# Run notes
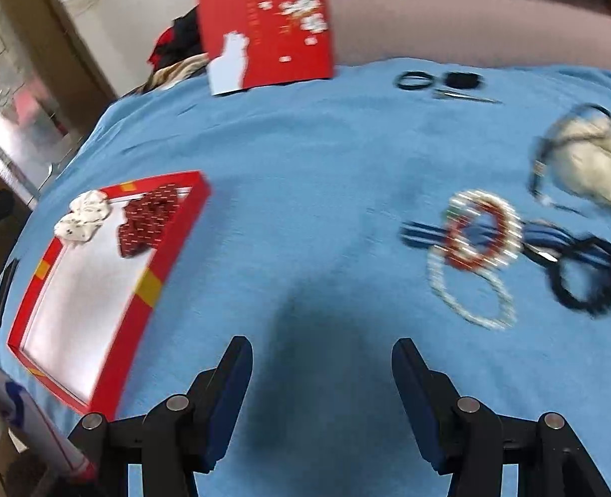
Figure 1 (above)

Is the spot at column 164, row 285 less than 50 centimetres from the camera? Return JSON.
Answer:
{"value": true}
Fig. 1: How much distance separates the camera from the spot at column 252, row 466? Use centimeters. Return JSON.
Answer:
{"value_cm": 15.2}
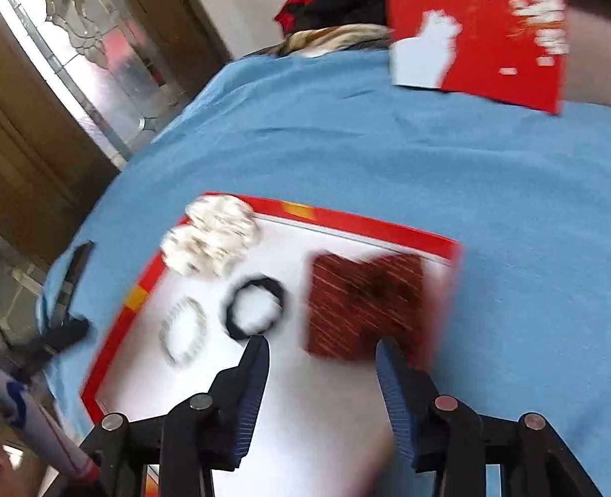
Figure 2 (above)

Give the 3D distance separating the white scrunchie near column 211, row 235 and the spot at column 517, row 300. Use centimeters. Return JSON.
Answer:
{"value_cm": 25.4}
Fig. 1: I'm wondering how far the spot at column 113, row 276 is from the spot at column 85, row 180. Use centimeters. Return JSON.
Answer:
{"value_cm": 37.1}
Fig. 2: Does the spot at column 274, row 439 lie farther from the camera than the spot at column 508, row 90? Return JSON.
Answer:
{"value": false}
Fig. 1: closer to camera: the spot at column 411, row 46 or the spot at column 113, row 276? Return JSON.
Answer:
{"value": "spot at column 113, row 276"}
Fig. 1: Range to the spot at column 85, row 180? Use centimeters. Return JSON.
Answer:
{"value_cm": 50.6}
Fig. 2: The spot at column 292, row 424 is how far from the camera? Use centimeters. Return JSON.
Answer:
{"value_cm": 17.8}
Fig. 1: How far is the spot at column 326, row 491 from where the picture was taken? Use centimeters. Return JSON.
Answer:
{"value_cm": 13.3}
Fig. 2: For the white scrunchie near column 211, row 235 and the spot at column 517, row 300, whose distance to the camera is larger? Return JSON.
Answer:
{"value": "white scrunchie near column 211, row 235"}
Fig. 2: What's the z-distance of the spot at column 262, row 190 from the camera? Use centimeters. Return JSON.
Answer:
{"value_cm": 33.9}
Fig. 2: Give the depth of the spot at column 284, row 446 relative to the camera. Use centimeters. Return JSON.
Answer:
{"value_cm": 17.1}
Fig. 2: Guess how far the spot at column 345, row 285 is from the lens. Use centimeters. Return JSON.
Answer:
{"value_cm": 19.5}
